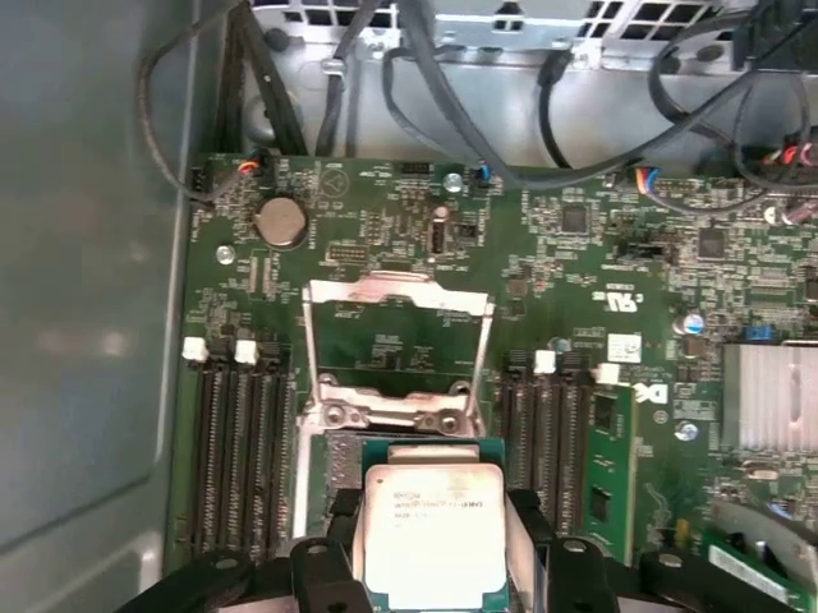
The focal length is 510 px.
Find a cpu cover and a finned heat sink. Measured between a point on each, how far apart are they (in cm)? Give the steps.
Cpu cover: at (396, 290), depth ≈ 21.1 cm
Finned heat sink: at (773, 396), depth ≈ 19.6 cm
Gap in the image plane ≈ 15.4 cm
Depth gap = 21.1 - 19.6 = 1.5 cm
Total distance = sqrt(gap in the image plane^2 + depth gap^2) = sqrt(15.4^2 + 1.5^2) = 15.5 cm
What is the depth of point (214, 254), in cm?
21.4
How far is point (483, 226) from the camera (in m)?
0.214
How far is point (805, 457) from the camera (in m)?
0.205
